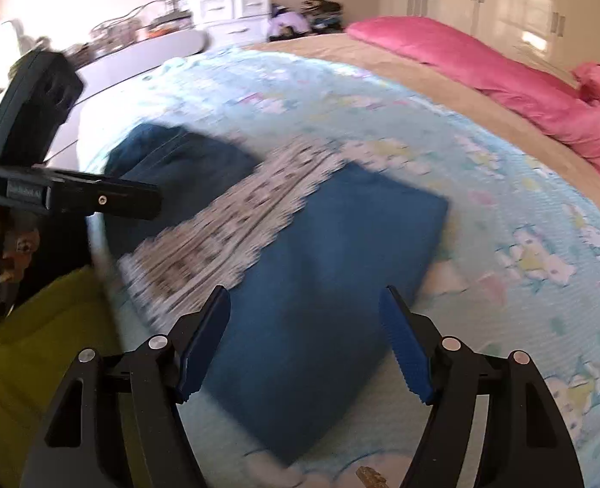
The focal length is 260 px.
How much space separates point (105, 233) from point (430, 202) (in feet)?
0.995

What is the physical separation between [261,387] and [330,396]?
0.039 metres

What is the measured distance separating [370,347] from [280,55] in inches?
32.57

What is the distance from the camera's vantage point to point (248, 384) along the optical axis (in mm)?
137

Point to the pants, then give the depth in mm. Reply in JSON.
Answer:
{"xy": [324, 261], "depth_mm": 183}

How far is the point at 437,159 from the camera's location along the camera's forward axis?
0.296 m

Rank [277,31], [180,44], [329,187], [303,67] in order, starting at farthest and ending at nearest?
[277,31]
[180,44]
[303,67]
[329,187]

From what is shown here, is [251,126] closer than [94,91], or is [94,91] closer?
[251,126]

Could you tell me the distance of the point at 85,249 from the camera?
0.749 feet

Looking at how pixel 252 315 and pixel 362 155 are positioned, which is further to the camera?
pixel 362 155

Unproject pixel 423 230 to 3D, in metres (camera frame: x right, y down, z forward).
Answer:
(0.096, -0.010, 0.191)

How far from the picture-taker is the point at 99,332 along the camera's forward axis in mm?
164

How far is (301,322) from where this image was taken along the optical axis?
6.34 inches

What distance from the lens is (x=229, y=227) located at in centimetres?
19.5

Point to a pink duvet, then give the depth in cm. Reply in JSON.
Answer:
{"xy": [496, 68], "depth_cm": 51.5}

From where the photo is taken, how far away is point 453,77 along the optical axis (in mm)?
632

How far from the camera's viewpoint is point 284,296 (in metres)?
0.170

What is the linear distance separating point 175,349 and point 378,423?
0.119 m

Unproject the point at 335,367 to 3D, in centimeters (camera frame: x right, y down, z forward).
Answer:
(2.1, 7.3, 14.3)
